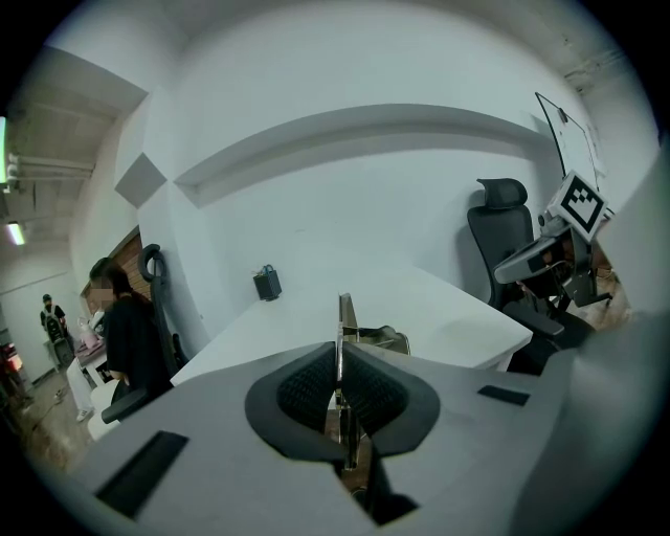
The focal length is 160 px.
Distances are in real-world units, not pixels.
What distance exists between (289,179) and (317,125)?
292 millimetres

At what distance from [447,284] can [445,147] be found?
760 millimetres

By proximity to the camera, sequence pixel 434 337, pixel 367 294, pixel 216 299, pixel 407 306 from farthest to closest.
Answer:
pixel 216 299 > pixel 367 294 > pixel 407 306 > pixel 434 337

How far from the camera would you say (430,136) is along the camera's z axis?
627 millimetres

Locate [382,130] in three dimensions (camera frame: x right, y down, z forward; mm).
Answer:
(240, -700, 640)

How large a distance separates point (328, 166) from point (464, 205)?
0.753 m

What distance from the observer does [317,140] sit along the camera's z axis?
0.667 metres

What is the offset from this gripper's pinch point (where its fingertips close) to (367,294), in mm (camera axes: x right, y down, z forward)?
(110, 46, 453)

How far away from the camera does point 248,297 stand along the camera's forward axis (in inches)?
33.07

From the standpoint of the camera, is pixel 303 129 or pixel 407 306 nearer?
pixel 407 306

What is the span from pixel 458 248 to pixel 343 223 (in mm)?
640

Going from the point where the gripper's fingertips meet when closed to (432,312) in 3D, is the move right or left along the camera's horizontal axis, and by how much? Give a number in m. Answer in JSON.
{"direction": "right", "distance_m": 0.241}

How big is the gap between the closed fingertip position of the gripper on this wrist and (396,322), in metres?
0.302

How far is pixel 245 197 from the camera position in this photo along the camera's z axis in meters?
0.732

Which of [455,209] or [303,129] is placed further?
[455,209]

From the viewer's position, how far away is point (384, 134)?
2.114 ft

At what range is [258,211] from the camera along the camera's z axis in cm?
74.5

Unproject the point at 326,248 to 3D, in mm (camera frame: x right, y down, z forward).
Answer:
(-46, -92, 768)

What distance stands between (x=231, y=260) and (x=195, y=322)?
415 millimetres

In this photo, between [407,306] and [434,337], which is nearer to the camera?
[434,337]

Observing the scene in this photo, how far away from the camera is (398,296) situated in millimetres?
491

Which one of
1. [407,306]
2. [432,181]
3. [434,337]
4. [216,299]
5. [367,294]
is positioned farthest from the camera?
[216,299]

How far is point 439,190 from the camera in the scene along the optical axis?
27.00 inches

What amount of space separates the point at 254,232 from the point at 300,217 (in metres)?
0.262

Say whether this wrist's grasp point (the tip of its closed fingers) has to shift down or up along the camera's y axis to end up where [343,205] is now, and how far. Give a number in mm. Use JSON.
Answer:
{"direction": "up", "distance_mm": 349}

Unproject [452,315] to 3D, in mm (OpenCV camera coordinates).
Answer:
(281, 116, 320)

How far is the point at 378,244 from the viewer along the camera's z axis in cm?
75.5
